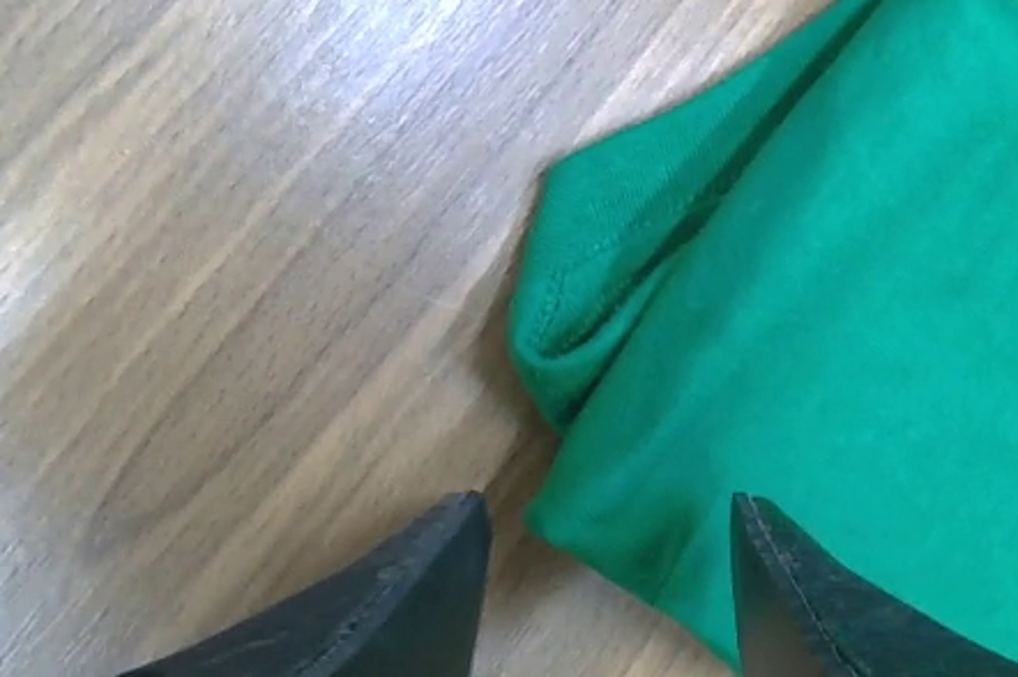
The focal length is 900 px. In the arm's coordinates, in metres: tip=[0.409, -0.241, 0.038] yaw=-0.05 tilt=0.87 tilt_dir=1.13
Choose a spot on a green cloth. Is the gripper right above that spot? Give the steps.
Green cloth: at (991, 284)
Where the gripper would land: (606, 511)
Offset right in the picture ≈ 0.081 m
Offset up in the picture ≈ 0.038 m
Picture right, in the arm's axes = (cos(yaw), sin(yaw)) = (cos(-0.05), sin(-0.05)) = (0.999, -0.050)
Picture up, in the arm's axes = (-sin(yaw), cos(yaw)) = (0.050, 0.999)
Move = offset right · picture right + offset up · picture up = 0.081 · (0.999, -0.050) + 0.038 · (0.050, 0.999) = (0.083, 0.034) m
New position = tip + move = (0.409, -0.241) + (0.083, 0.034) = (0.492, -0.207) m
Distance to move = √(0.083² + 0.034²) = 0.090 m
Lined up (within 0.02 m)? 0.090 ≥ 0.02, so no
